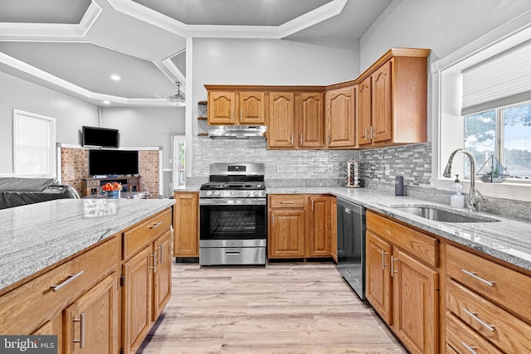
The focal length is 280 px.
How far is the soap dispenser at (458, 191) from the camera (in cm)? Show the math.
Edge pixels: (457, 174), (457, 208)
Physical size ≈ 23.4 cm
Apparent size = 208 - 174 = 34 px
Distance = focal length * physical size / apparent size = 280 * 23.4 / 34 = 192.7 cm
